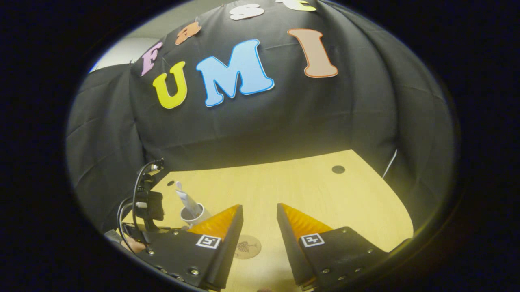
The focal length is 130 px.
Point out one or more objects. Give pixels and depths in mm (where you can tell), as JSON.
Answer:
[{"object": "coaster", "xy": [247, 247], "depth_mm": 202}, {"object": "cup", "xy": [195, 214]}]

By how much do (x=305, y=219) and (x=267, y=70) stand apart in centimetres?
55.0

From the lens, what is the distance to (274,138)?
0.561m

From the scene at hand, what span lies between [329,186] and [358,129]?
0.341 metres

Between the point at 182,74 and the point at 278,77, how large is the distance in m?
0.543

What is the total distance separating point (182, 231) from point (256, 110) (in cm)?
52.7

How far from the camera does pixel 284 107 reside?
492 mm

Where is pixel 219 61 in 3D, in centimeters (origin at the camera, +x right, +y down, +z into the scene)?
(-18.5, -46.9, 45.4)

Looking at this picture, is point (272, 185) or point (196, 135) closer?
point (272, 185)

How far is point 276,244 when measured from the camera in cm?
20.1

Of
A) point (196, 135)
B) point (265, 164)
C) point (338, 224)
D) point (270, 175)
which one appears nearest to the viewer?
point (338, 224)

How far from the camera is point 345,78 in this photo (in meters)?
0.370

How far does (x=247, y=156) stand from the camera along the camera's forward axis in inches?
24.95

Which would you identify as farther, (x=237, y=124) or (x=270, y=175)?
(x=237, y=124)

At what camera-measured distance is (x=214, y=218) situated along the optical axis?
0.103 meters

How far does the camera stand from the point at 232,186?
0.453 m

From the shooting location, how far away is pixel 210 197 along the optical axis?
1.328 ft

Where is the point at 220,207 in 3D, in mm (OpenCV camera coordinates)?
(-117, 197, 345)
